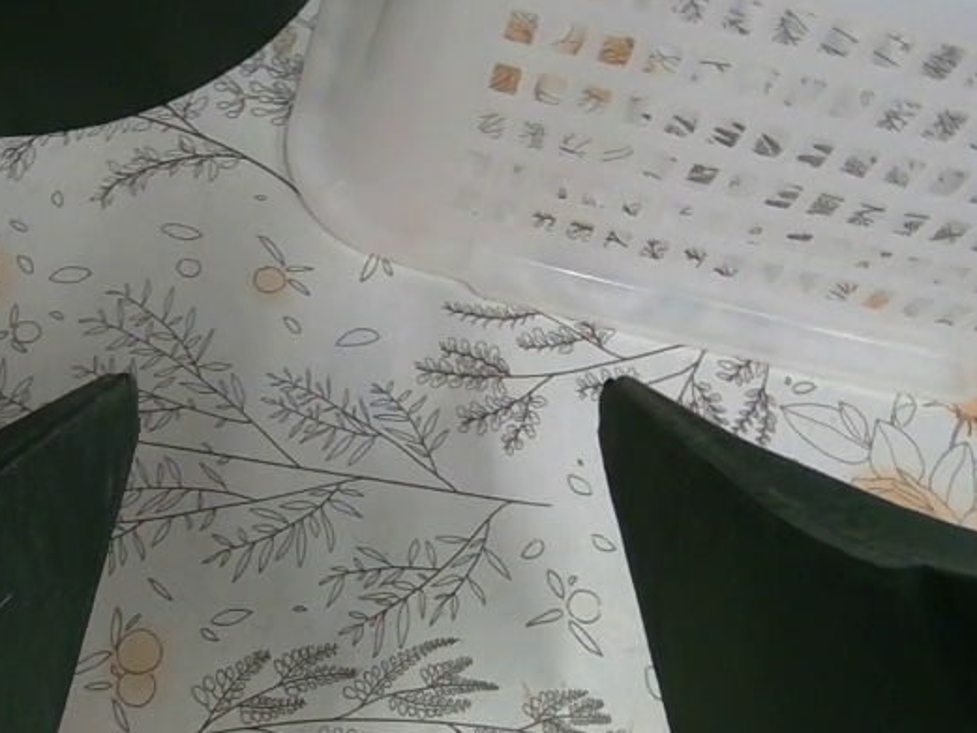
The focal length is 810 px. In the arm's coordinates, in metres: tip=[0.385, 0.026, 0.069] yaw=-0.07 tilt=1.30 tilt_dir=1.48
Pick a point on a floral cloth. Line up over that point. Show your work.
Floral cloth: at (364, 582)
Spot straight below the gripper: (355, 463)
Offset right in the picture ≈ 0.003 m
Offset up in the picture ≈ -0.028 m
Picture right, in the arm's axes = (cos(yaw), sin(yaw)) = (cos(-0.07), sin(-0.07)) = (0.998, -0.070)
Picture up, in the arm's axes = (-sin(yaw), cos(yaw)) = (0.070, 0.998)
Move = offset right * picture right + offset up * picture up = 0.003 * (0.998, -0.070) + (-0.028) * (0.070, 0.998) = (0.001, -0.028) m
Goal = tip + move = (0.385, 0.026) + (0.001, -0.028) = (0.386, -0.002) m
Length of the move = sqrt(0.001^2 + (-0.028)^2) = 0.028 m
Lined up already (within 0.02 m)? 0.028 >= 0.02, so no
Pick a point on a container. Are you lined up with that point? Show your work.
Container: at (756, 119)
Spot straight below the gripper: (355, 463)
Offset right in the picture ≈ 0.085 m
Offset up in the picture ≈ 0.064 m
Picture right, in the arm's axes = (cos(yaw), sin(yaw)) = (cos(-0.07), sin(-0.07)) = (0.998, -0.070)
Picture up, in the arm's axes = (-sin(yaw), cos(yaw)) = (0.070, 0.998)
Move = offset right * picture right + offset up * picture up = 0.085 * (0.998, -0.070) + 0.064 * (0.070, 0.998) = (0.089, 0.058) m
Goal = tip + move = (0.385, 0.026) + (0.089, 0.058) = (0.474, 0.084) m
Length of the move = sqrt(0.089^2 + 0.058^2) = 0.106 m
Lined up (within 0.02 m)? 0.106 >= 0.02, so no
